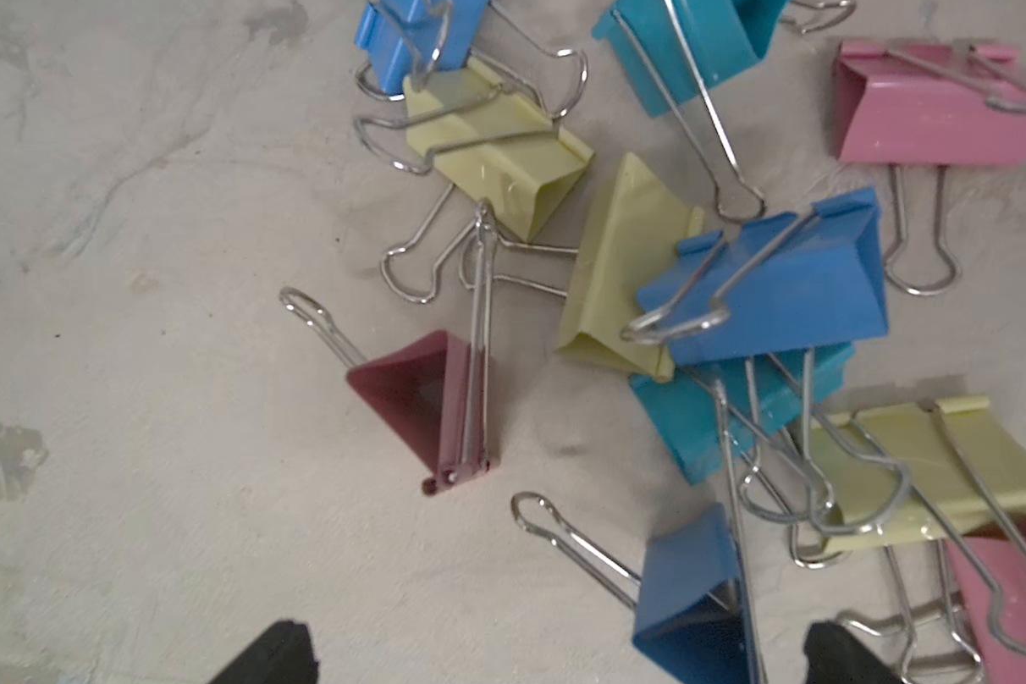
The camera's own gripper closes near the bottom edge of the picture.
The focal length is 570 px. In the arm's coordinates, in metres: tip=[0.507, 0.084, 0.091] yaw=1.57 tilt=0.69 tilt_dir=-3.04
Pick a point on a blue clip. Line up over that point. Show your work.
Blue clip: at (694, 607)
Spot straight below the gripper: (580, 579)
Gap right in the picture ≈ 0.026 m
Gap up in the picture ≈ 0.004 m
Picture right, in the arm's axes = (cos(yaw), sin(yaw)) = (cos(1.57), sin(1.57)) = (0.001, 1.000)
Picture up, in the arm's axes = (-sin(yaw), cos(yaw)) = (-1.000, 0.001)
Move = gap right × picture right + gap up × picture up = 0.026 × (0.001, 1.000) + 0.004 × (-1.000, 0.001) = (-0.004, 0.026) m
Goal = tip + move = (0.507, 0.084) + (-0.004, 0.026) = (0.503, 0.110) m
Length of the move = √((-0.004)² + 0.026²) = 0.026 m
Already lined up (within 0.02 m)? 0.026 ≥ 0.02, so no
